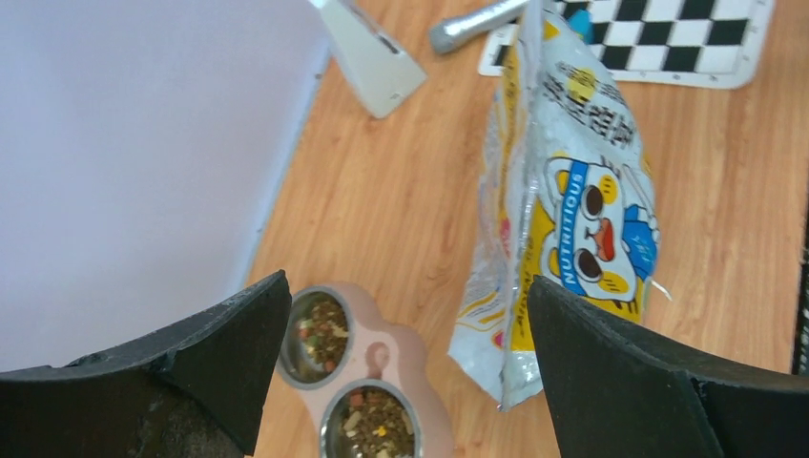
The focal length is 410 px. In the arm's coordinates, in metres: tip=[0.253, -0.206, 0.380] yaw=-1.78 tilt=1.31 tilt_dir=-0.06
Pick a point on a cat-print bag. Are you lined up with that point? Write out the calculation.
Cat-print bag: at (569, 221)
Spot straight below the gripper: (566, 361)
Error right in the picture ≈ 0.043 m
Error up in the picture ≈ 0.079 m
Picture right, in the arm's axes = (cos(yaw), sin(yaw)) = (cos(-1.78), sin(-1.78)) = (-0.208, -0.978)
Picture up, in the arm's axes = (-sin(yaw), cos(yaw)) = (0.978, -0.208)
Move = error right × picture right + error up × picture up = 0.043 × (-0.208, -0.978) + 0.079 × (0.978, -0.208) = (0.068, -0.058) m
Goal = tip + move = (0.253, -0.206) + (0.068, -0.058) = (0.321, -0.264) m
Length of the move = √(0.068² + (-0.058)²) = 0.089 m
Lined up (within 0.02 m)? 0.089 ≥ 0.02, so no
